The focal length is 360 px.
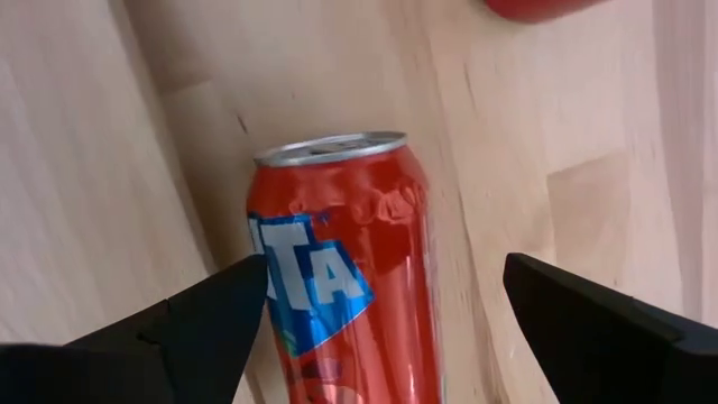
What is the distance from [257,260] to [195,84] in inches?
3.34

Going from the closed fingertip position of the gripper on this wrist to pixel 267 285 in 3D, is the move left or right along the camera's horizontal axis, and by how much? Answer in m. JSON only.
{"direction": "left", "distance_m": 0.036}

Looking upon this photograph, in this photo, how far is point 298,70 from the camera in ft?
0.49

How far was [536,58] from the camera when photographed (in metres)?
0.17

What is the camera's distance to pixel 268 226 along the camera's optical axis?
0.343 ft

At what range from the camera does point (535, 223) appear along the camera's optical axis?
0.19m

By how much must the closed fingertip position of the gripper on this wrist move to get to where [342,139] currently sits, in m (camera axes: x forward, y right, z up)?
(0.042, -0.016, 0.046)

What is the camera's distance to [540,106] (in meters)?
0.17

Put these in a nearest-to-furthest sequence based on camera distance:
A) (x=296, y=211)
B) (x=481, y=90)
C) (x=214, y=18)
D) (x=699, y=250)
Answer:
(x=296, y=211)
(x=214, y=18)
(x=481, y=90)
(x=699, y=250)

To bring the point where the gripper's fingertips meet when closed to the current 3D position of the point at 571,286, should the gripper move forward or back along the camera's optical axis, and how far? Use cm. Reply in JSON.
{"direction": "back", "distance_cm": 2.9}

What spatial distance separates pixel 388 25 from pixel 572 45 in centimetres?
8.9

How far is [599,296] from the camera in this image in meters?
0.07

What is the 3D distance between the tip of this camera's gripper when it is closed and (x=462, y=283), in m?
0.09

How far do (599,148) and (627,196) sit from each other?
34 mm

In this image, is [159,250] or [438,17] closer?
[159,250]

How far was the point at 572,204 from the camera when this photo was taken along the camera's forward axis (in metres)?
0.19

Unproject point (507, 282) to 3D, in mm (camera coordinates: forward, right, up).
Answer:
(107, 44, -23)

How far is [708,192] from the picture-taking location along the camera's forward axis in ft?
0.67

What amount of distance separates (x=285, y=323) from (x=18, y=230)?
0.274 ft

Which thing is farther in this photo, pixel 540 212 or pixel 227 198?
pixel 540 212

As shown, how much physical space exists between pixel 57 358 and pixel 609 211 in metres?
0.23

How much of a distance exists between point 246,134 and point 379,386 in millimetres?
108

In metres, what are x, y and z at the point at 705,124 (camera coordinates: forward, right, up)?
(0.192, 0.185, 0.043)

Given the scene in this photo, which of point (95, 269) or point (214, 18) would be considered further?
point (214, 18)

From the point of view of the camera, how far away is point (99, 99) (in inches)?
4.04

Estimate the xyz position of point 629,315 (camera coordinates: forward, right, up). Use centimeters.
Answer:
(6.6, 5.0, -2.0)

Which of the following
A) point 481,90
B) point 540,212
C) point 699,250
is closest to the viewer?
point 481,90
